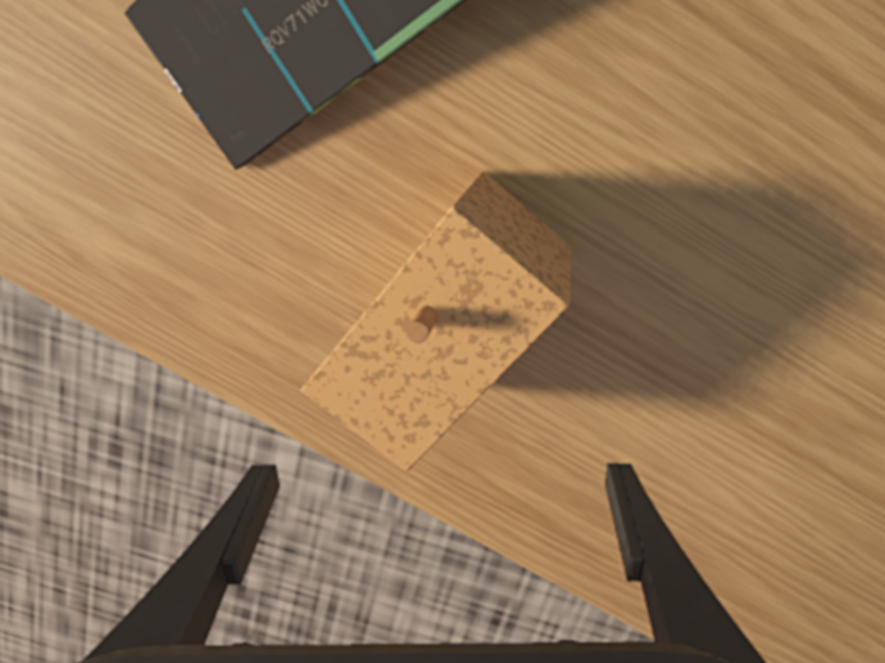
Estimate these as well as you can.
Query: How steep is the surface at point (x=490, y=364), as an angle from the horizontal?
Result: Approx. 0 deg
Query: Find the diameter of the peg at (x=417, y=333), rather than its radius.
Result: Approx. 0.6 cm
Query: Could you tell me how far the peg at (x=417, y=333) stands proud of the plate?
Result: Approx. 1.2 cm
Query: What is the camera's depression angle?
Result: Approx. 65 deg
